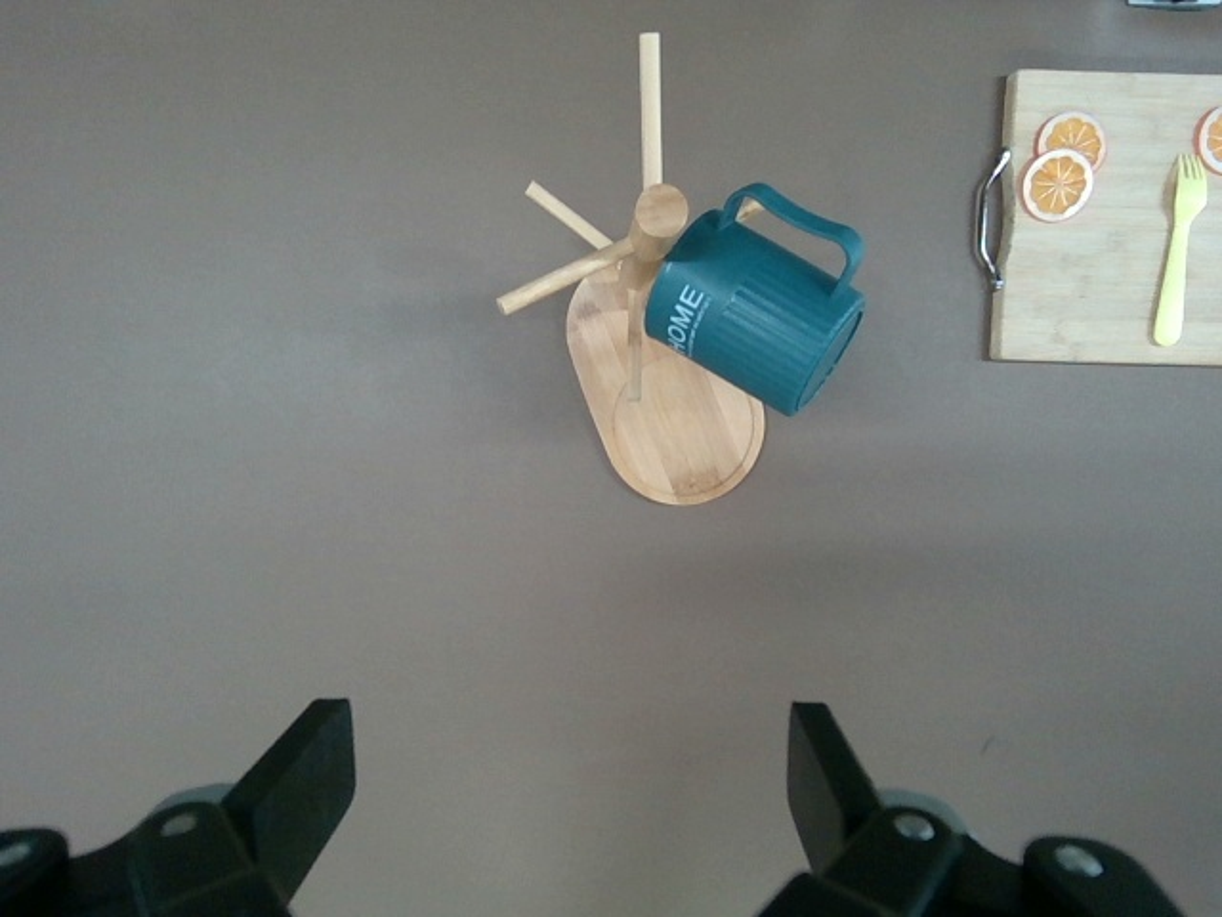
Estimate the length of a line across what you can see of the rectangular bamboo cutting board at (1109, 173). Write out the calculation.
True span ≈ 23.9 cm
Edges: (1105, 362), (1112, 72)
Apparent span = √((1112 − 1105)² + (362 − 72)²) = 290 px
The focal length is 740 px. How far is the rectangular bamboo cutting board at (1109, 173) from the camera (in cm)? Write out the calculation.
Distance = focal length × true span / apparent span = 740 × 23.9 / 290 = 61.0 cm
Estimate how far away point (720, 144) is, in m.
0.62
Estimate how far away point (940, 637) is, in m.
0.66
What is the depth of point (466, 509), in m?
0.63
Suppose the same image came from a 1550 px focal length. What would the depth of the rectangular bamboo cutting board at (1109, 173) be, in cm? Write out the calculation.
Distance = focal length × true span / apparent span = 1550 × 23.9 / 290 = 127.7 cm
